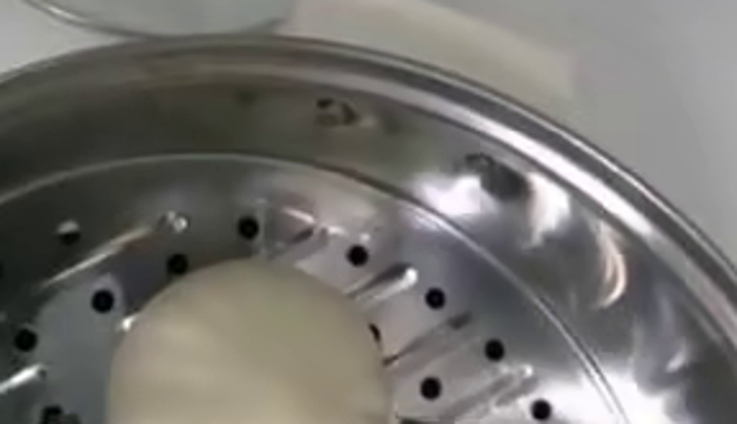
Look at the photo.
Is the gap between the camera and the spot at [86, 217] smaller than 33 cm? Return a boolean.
True
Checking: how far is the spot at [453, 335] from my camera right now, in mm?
The spot at [453, 335] sits about 263 mm away.
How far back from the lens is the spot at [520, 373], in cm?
Maybe 26.5 cm.
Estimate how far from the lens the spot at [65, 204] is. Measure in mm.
Roughly 238 mm.
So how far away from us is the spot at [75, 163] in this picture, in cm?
The depth is 23.4 cm.
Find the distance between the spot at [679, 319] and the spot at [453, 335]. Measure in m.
Estimated: 0.064 m.
